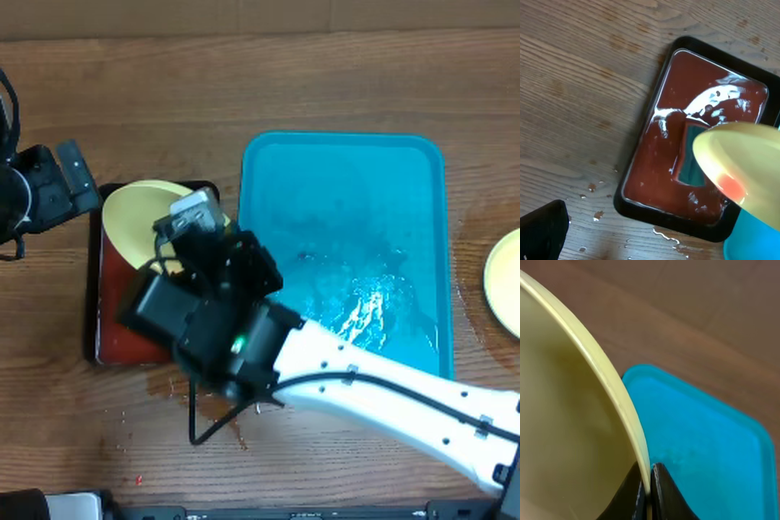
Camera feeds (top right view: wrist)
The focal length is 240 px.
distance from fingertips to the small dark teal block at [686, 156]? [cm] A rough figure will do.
26 cm.
